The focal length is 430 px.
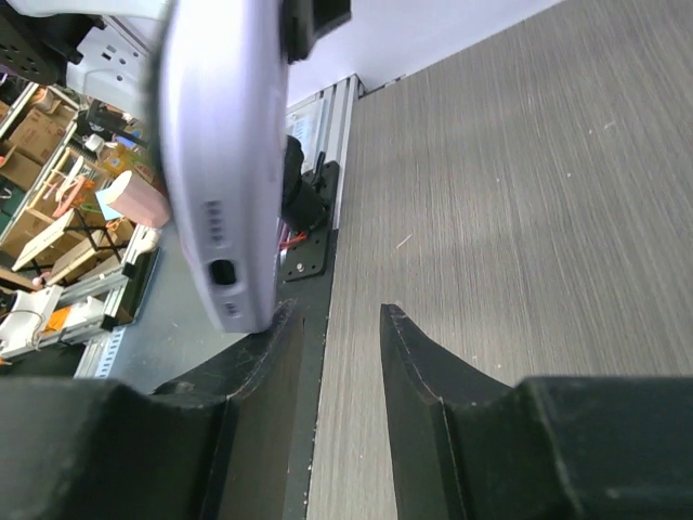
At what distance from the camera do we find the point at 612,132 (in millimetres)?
423

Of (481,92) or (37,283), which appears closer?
(481,92)

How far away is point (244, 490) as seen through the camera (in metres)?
0.072

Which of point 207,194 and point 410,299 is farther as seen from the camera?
point 410,299

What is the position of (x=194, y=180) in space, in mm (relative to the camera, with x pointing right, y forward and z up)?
(-23, 63, 12)

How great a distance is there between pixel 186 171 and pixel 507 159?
18.72 inches

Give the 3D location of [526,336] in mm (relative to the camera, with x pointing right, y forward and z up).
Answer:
(157, 372, -68)

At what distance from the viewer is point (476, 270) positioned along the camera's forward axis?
43.2cm

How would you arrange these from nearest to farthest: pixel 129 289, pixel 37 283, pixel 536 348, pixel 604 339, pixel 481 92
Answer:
pixel 604 339, pixel 536 348, pixel 481 92, pixel 129 289, pixel 37 283

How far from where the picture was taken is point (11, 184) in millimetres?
3214

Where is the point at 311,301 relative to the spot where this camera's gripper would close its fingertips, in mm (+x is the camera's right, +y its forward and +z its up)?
(-44, 392, -36)

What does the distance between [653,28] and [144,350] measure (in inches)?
32.35

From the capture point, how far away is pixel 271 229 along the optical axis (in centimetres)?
8.1

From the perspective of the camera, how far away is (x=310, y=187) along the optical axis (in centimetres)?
57.6

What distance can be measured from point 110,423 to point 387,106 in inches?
26.72

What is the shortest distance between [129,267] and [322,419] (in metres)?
0.595

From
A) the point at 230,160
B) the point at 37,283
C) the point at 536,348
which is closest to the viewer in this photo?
the point at 230,160

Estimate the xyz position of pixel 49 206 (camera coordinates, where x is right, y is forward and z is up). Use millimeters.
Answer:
(-2118, 2974, 377)

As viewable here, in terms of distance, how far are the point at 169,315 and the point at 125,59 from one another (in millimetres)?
422

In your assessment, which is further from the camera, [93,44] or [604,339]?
[93,44]

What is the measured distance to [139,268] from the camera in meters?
0.836

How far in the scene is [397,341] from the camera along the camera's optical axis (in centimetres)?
10.2

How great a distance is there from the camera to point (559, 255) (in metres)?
0.391

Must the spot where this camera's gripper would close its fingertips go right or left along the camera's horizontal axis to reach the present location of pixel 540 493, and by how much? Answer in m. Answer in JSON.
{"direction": "right", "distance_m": 0.018}

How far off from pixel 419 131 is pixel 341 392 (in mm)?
363

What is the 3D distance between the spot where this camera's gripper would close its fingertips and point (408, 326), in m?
0.039

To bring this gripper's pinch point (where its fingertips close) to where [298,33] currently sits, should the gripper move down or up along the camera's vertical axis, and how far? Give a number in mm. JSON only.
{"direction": "up", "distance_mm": 92}
